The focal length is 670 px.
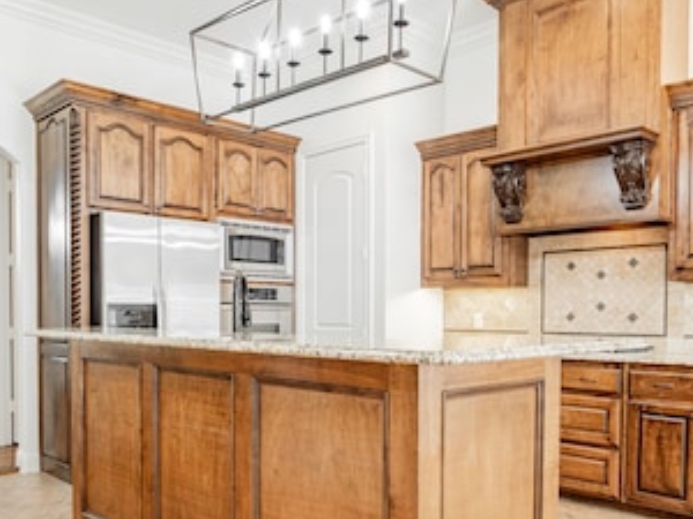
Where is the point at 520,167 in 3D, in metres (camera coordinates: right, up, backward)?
(1.15, 0.58, -4.51)

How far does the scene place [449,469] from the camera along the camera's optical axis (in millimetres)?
1708

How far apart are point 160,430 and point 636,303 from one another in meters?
3.14

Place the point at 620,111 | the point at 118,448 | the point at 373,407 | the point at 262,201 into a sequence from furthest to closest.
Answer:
the point at 262,201 → the point at 620,111 → the point at 118,448 → the point at 373,407

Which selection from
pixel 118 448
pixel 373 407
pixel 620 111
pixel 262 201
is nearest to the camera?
pixel 373 407

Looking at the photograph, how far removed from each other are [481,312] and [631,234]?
1.33 metres

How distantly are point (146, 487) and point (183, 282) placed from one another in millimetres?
2456

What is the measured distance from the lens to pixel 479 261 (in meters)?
4.91

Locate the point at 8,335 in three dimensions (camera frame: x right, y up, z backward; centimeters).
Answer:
(-283, -66, -552)

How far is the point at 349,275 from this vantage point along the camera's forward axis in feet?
18.0

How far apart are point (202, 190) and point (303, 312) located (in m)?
1.43

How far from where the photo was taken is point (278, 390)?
6.66ft

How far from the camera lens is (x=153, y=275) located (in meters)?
4.71

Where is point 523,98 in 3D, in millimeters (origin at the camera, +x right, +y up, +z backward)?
(1107, 986, -4335)

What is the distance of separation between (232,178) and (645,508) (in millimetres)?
3692

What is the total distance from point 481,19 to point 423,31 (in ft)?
1.50

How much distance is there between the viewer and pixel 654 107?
12.6ft

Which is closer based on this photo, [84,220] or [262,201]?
[84,220]

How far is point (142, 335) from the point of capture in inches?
102

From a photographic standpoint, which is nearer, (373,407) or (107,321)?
(373,407)

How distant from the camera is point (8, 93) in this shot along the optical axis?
480 centimetres

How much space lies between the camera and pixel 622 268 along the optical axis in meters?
4.38

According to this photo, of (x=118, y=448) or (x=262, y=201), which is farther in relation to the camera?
(x=262, y=201)
